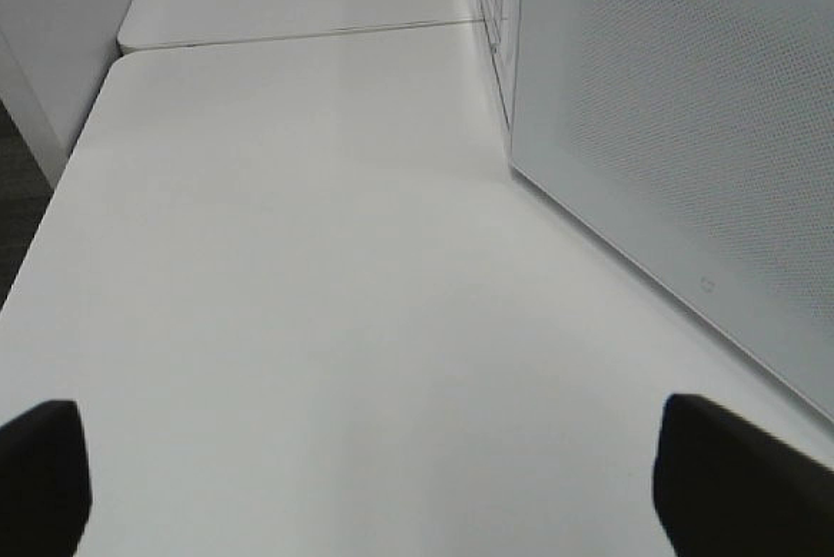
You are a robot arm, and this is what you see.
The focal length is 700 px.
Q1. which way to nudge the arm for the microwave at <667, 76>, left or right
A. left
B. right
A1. B

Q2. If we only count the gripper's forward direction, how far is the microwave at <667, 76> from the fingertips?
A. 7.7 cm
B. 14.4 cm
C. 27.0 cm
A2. C

